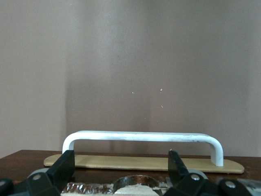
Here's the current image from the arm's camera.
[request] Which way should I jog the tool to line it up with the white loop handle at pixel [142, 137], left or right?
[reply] right
